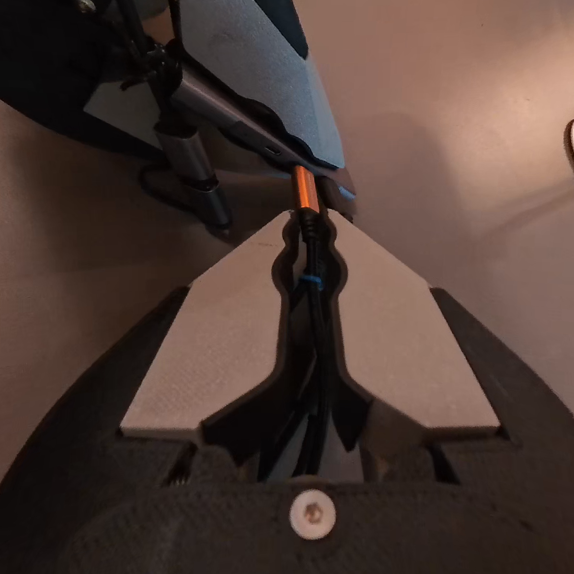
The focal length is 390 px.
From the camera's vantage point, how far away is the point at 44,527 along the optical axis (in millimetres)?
57

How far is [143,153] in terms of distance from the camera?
0.143 metres

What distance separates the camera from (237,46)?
0.112 meters

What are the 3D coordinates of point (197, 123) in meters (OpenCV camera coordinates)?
(-0.031, -0.058, 0.132)

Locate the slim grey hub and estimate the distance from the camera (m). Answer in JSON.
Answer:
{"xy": [235, 123], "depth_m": 0.128}

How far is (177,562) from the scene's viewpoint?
50mm

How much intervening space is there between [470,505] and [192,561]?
3.6 centimetres

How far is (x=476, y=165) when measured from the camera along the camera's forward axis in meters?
0.238

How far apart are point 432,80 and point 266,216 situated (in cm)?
15.5

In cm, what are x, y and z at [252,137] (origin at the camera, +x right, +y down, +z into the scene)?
(-1.2, -5.5, 13.6)

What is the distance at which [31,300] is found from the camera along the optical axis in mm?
150

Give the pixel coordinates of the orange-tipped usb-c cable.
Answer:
(304, 195)

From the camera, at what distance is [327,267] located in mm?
110

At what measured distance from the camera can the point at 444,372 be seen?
74 millimetres

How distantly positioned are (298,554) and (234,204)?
15.1 centimetres

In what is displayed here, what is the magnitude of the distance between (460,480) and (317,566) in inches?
0.97
